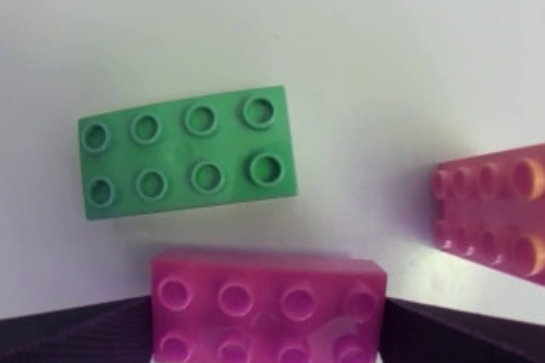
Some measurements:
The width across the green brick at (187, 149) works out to 1.2 inches.
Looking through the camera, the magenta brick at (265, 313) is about 4.1 inches away.
